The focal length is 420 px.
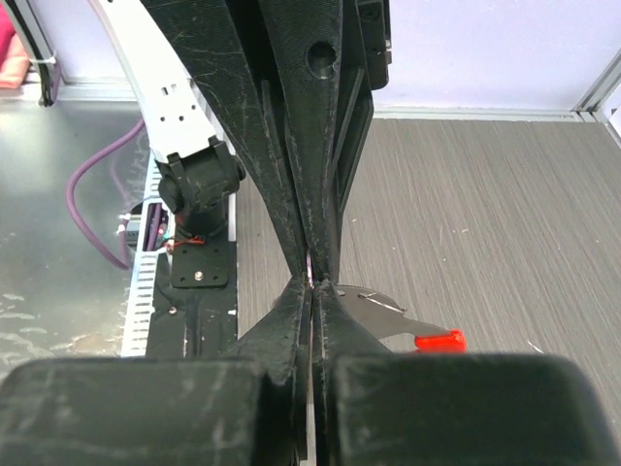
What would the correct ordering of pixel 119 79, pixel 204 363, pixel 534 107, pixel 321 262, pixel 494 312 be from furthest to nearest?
pixel 534 107 > pixel 119 79 > pixel 494 312 > pixel 321 262 > pixel 204 363

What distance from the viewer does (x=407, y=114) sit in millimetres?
763

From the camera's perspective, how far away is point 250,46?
11.5 cm

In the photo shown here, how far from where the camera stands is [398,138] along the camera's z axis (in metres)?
0.718

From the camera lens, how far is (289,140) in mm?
128

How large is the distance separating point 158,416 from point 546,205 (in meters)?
0.748

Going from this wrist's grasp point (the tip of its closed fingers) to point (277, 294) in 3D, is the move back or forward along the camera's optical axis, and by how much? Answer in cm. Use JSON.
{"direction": "forward", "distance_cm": 38.4}

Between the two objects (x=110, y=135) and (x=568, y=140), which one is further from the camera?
(x=568, y=140)

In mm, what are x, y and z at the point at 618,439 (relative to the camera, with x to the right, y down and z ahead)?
(357, 239, 468)

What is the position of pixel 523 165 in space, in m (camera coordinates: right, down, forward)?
(0.367, -0.116, 0.711)

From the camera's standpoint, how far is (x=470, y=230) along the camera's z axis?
0.621 meters

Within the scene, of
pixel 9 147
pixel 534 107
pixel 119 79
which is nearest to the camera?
pixel 9 147

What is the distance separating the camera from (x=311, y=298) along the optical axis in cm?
12.1

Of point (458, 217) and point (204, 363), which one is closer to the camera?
point (204, 363)

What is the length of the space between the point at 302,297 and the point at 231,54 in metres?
0.069

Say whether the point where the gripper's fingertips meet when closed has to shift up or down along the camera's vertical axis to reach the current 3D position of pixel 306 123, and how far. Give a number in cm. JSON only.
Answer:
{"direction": "up", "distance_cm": 5.2}

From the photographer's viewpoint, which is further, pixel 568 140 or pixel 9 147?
pixel 568 140

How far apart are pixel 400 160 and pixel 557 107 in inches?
17.34

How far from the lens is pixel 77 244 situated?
54.6 cm

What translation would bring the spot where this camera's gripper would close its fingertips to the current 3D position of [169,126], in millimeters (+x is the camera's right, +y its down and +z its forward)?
(-142, -127, 276)

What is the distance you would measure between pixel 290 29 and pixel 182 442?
0.103 m

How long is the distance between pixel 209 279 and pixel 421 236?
0.995 ft

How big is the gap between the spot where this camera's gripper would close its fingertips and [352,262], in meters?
0.425

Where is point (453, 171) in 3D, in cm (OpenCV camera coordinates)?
(23.7, -10.2, 68.7)

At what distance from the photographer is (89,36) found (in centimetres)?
66.1

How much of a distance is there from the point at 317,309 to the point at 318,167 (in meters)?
0.044

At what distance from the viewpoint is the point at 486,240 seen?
2.010 feet
